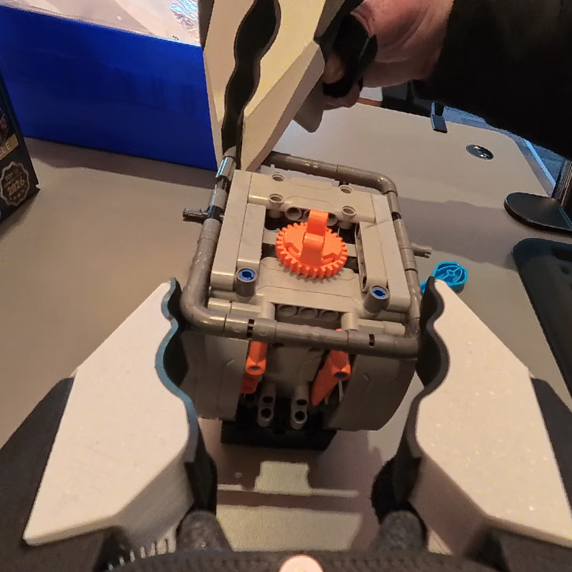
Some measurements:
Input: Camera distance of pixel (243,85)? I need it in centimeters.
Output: 19.9
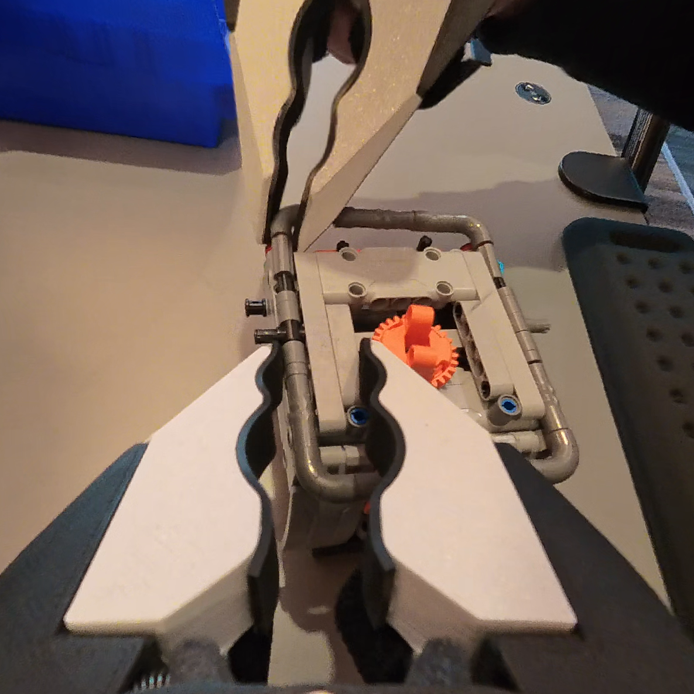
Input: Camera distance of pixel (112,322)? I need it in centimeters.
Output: 25.9
